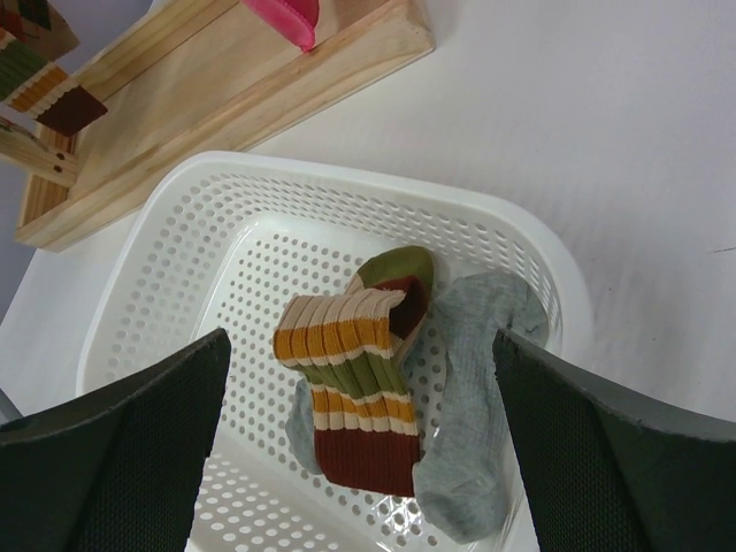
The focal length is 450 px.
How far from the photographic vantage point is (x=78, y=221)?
1.799 feet

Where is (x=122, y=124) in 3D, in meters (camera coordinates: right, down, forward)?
(-0.334, -0.209, 0.611)

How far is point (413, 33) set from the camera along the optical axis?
0.359 m

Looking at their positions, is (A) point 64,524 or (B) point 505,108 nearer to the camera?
(A) point 64,524

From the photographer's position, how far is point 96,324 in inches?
14.24

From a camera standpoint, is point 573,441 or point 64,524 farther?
point 573,441

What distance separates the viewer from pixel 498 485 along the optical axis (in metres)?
0.242

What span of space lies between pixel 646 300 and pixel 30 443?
0.912ft

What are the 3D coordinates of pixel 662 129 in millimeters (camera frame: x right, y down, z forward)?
(181, -90, 270)

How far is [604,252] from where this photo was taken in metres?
0.268

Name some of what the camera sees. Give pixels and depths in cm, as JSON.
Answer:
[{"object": "striped sock", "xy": [351, 391], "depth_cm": 26.5}, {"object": "grey sock", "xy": [473, 381], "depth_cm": 26.1}]

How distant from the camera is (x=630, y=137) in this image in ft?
0.914

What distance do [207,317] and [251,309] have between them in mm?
54

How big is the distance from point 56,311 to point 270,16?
46.4 cm

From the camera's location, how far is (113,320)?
370 millimetres

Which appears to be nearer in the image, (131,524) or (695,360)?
(131,524)

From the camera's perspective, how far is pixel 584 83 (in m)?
0.304

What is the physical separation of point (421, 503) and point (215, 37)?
0.563 metres
